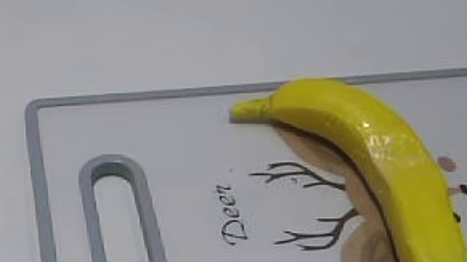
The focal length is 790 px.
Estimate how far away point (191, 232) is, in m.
0.444
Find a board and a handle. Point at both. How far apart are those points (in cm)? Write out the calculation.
Board: pixel (263, 243), depth ≈ 44.0 cm
Handle: pixel (117, 166), depth ≈ 47.7 cm
Gap across the image ≈ 9.4 cm
Depth gap = 47.7 − 44.0 = 3.7 cm
Total distance = √(gap across the image² + depth gap²) = √(9.4² + 3.7²) = 10.1 cm
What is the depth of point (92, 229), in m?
0.444
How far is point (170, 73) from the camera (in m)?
0.542
